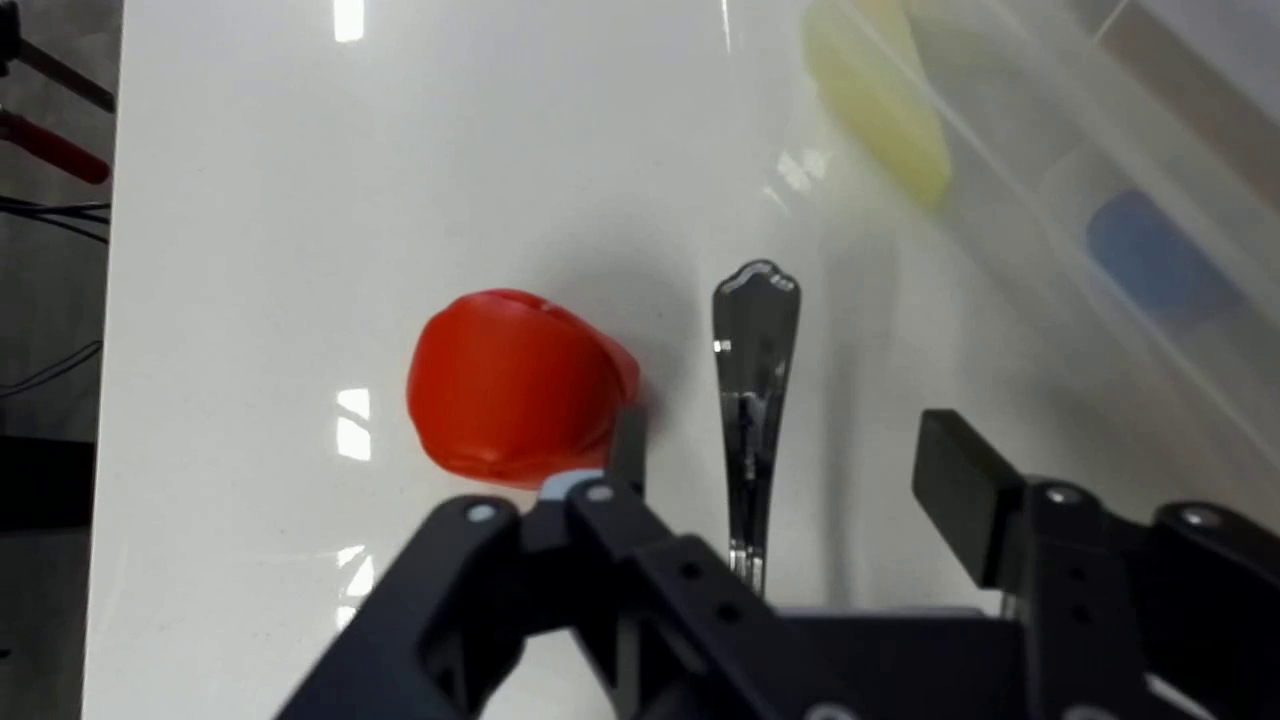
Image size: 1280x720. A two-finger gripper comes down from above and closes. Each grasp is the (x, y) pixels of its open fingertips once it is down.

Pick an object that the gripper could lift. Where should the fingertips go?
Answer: [[684, 425], [826, 425]]

